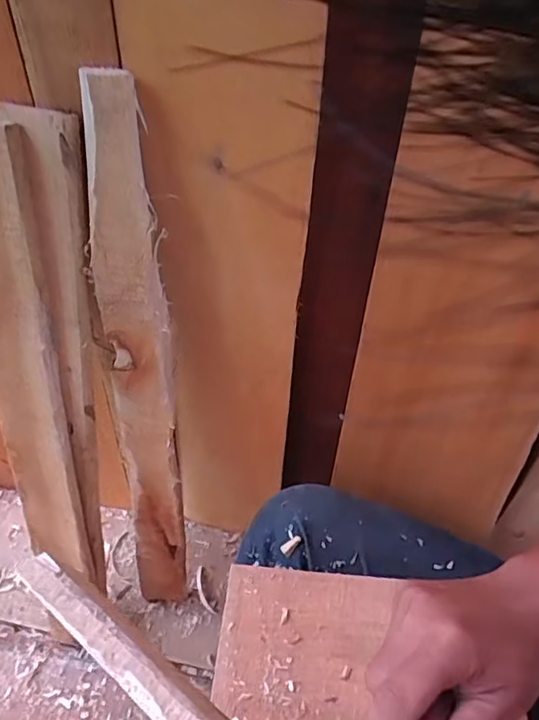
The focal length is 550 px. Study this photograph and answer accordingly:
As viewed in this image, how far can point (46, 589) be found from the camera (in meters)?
0.276

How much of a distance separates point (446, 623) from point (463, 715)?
0.040 meters

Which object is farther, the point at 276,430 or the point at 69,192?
the point at 276,430

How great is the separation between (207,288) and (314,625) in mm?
263

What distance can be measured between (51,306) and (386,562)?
1.089 feet

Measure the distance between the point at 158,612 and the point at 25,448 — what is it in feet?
0.868

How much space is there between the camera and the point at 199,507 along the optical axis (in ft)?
2.148

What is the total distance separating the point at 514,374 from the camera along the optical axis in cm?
45.3

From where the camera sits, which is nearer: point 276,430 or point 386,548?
point 386,548

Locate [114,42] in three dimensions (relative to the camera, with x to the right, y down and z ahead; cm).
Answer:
(-9.1, -18.6, 32.2)

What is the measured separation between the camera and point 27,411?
44.2 cm

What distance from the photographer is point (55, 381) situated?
425 millimetres

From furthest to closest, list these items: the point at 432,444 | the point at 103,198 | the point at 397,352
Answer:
the point at 432,444, the point at 397,352, the point at 103,198

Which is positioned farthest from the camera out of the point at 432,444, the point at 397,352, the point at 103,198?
the point at 432,444

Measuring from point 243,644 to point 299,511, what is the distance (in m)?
0.117

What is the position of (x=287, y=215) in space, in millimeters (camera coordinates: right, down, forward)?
(12, -97, 370)

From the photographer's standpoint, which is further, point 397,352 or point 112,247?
point 397,352

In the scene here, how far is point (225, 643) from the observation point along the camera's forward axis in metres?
0.386

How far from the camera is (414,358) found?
460mm

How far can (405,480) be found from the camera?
0.541m

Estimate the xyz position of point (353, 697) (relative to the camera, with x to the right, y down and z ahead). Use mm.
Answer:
(55, 222, 362)

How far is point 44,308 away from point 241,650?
279 mm

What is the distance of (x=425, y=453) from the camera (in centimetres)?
52.0
